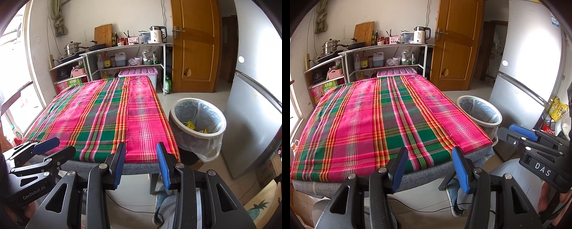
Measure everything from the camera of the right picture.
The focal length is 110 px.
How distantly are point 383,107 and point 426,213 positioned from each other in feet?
1.96

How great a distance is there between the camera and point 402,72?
1.29 metres

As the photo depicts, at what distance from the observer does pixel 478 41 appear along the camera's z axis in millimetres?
1292

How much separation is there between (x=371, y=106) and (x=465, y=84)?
70.29 inches

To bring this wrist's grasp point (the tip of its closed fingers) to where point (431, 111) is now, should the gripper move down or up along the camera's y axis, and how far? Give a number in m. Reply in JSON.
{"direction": "up", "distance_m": 0.063}

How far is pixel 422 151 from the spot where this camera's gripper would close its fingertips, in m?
0.09

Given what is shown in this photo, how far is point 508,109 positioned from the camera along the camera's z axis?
0.66 m

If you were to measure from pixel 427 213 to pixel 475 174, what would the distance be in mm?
614

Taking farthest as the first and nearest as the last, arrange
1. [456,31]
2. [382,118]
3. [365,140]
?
1. [456,31]
2. [382,118]
3. [365,140]

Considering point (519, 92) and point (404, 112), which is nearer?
point (404, 112)

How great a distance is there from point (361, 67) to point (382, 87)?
123.6 cm

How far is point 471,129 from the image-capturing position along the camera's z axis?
28.5 centimetres

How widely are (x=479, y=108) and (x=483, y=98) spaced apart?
4.607 feet

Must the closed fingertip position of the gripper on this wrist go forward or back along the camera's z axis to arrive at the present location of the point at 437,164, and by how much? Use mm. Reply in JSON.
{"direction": "forward", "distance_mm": 68}

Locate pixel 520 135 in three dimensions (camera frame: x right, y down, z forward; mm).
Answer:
(122, 20, 107)

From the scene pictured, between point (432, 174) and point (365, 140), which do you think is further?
point (365, 140)

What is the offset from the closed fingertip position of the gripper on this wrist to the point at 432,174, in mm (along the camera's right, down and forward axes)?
(6, 67, 57)

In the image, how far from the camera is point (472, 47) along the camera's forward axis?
1.35 meters

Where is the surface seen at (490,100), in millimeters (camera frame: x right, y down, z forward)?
(537, -182, 843)

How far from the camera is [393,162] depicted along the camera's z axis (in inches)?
3.36

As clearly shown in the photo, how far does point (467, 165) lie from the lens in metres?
0.08

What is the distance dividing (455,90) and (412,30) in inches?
47.63

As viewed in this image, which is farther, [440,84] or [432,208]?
[440,84]

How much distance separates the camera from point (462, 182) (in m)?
0.07

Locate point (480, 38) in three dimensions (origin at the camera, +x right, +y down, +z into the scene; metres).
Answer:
(0.846, -1.375, 1.272)

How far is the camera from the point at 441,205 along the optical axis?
0.49m

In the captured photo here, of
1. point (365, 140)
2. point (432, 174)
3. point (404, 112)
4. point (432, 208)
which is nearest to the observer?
point (432, 174)
